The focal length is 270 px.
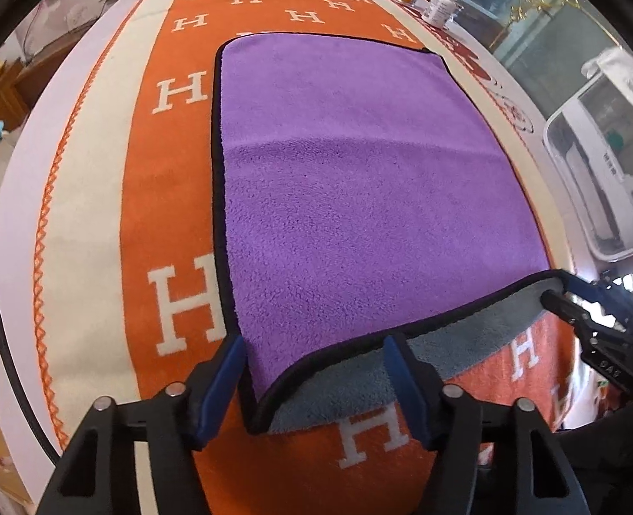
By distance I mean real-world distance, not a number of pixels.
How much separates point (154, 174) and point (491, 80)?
537 millimetres

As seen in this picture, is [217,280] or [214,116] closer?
[217,280]

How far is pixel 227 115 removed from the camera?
0.163 meters

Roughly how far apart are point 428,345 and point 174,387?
124 millimetres

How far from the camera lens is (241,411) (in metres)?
0.112

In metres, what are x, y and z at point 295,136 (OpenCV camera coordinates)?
(-0.014, -0.082, 0.168)

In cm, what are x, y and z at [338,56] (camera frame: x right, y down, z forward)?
(2.3, -20.4, 21.5)

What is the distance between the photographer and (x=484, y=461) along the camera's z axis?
0.420ft

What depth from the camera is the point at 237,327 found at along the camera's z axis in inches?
4.94

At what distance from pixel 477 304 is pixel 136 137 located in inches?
10.29

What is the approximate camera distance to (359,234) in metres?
0.154

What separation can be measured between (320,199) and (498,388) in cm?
18.8

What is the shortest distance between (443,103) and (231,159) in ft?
0.745

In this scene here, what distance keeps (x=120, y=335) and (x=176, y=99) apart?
0.581 ft

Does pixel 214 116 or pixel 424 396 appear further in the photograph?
pixel 214 116

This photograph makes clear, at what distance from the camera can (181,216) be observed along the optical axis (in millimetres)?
139

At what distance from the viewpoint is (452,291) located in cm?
15.8

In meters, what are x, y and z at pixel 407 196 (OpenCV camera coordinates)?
(0.062, -0.042, 0.172)

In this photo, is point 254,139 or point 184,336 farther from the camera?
point 254,139

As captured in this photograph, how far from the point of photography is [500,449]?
2.12 inches

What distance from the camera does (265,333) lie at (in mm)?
126

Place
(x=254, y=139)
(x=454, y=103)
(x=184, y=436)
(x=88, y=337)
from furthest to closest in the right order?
(x=454, y=103) > (x=254, y=139) > (x=88, y=337) > (x=184, y=436)

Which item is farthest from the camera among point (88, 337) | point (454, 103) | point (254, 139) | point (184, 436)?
point (454, 103)
